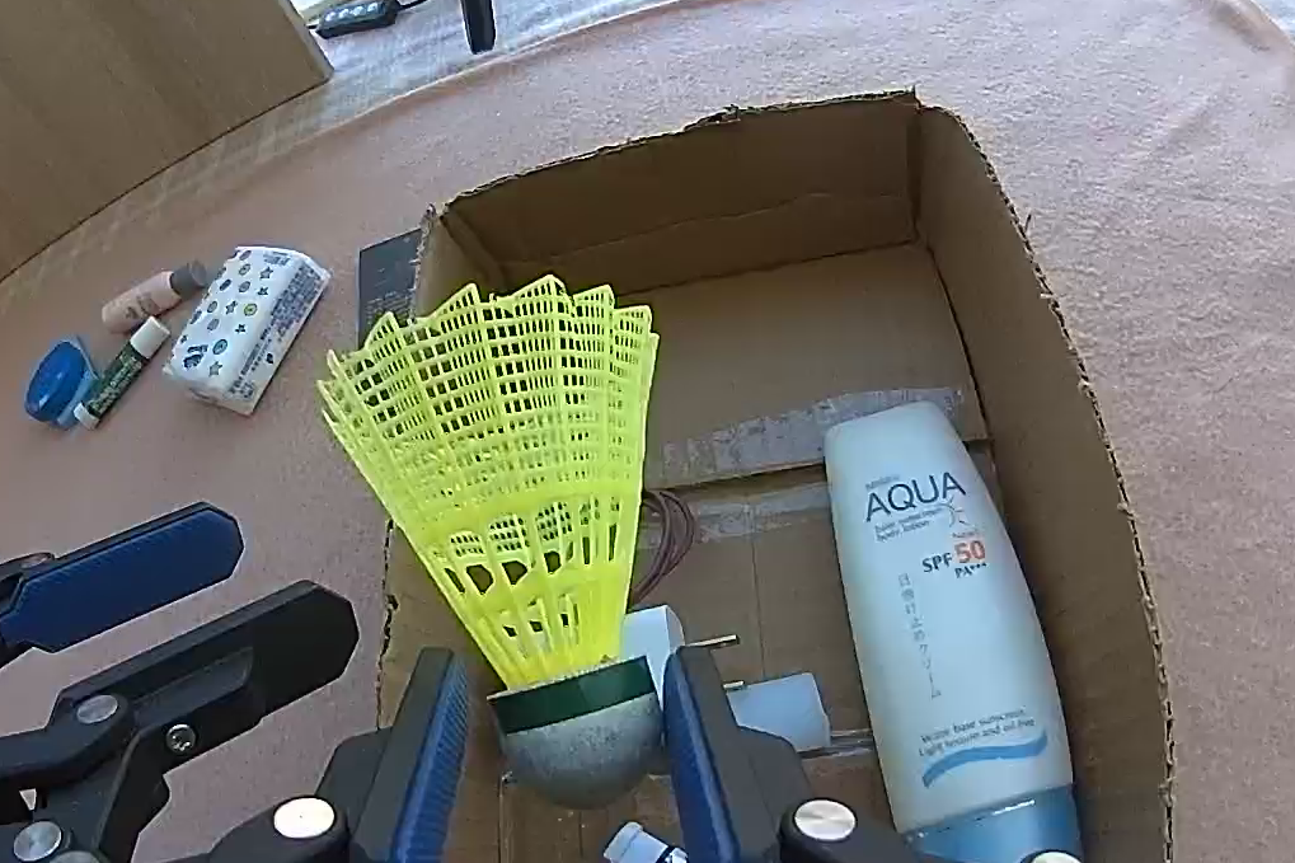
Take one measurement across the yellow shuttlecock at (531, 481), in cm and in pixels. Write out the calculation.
Physical span ≈ 5.2 cm
Opposite edges: (350, 462), (642, 493)
Span in pixels = √((642 - 350)² + (493 - 462)²) = 294 px
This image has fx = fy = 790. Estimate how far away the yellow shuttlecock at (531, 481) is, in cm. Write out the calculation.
Depth = focal length · physical span / span in pixels = 790 · 5.2 / 294 = 14.0 cm
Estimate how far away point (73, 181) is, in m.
0.488
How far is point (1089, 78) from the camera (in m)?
0.255
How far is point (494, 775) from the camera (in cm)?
21.7
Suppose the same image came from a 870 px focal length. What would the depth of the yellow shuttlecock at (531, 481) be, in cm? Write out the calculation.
Depth = focal length · physical span / span in pixels = 870 · 5.2 / 294 = 15.4 cm
